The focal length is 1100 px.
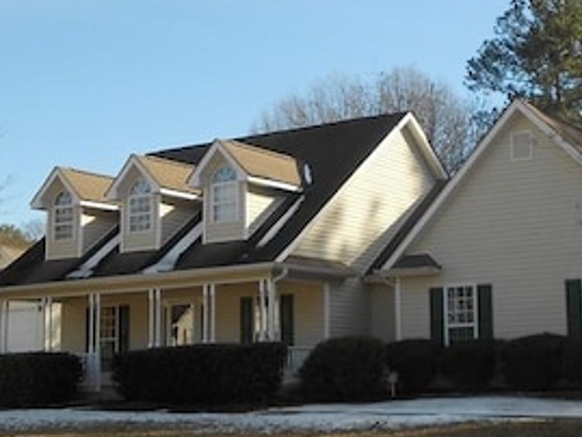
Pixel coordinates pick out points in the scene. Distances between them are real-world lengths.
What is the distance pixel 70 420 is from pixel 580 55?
27277 mm

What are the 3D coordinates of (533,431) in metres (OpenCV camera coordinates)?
(3.13, 2.75, 14.06)

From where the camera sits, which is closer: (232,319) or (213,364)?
(213,364)

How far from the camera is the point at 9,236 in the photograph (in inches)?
2778

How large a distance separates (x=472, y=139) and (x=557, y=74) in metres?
6.31

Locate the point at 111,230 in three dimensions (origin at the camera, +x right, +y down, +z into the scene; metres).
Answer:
(-4.89, 0.32, 30.67)

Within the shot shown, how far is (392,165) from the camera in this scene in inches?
1129

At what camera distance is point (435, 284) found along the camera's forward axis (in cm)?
2470

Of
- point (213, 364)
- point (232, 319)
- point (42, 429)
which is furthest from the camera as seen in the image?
point (232, 319)

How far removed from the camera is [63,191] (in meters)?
30.2

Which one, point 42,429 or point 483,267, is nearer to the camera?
point 42,429

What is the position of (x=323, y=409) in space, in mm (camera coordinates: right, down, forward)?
(595, 3448, 19897)

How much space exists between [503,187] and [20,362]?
11.5 metres

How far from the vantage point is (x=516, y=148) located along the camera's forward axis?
23.9 meters

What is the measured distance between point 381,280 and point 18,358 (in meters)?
8.51

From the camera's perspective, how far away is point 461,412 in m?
17.6

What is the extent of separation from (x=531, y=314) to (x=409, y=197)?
6.93 meters

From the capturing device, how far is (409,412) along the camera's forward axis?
1805cm

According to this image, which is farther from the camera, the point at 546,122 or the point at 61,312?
the point at 61,312

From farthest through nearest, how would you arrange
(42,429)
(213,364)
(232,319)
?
(232,319) > (213,364) > (42,429)

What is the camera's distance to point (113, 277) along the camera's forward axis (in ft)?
88.8

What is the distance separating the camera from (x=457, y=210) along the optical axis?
80.9 ft

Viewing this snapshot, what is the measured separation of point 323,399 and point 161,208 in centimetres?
767
